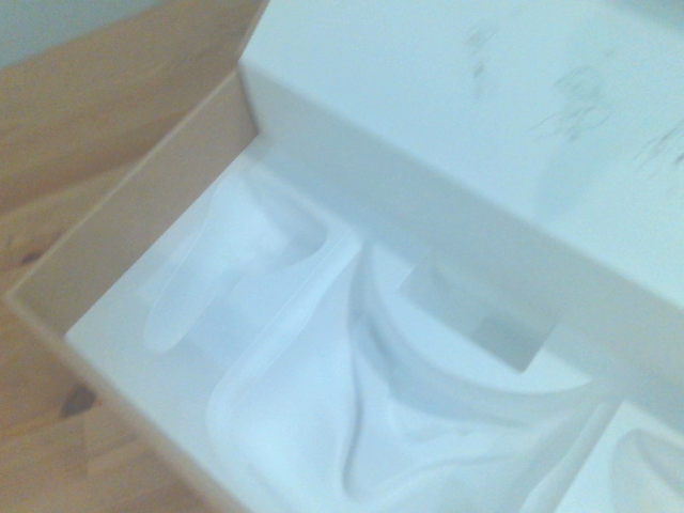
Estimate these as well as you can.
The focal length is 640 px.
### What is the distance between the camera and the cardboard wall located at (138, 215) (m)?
approx. 0.484 m

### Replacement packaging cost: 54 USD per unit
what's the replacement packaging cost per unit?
It's 54 USD per unit.

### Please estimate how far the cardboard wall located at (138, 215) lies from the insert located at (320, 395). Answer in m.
approx. 0.192 m

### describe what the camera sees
A blurry view of an open cardboard box with an empty molded white insert, sitting on a wooden surface.

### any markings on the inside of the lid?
Yes, there are dark, scribbly smudges on it.

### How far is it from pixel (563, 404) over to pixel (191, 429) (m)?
approx. 0.242 m

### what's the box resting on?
It's on a wooden surface.

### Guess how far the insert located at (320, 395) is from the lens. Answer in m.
approx. 0.431 m

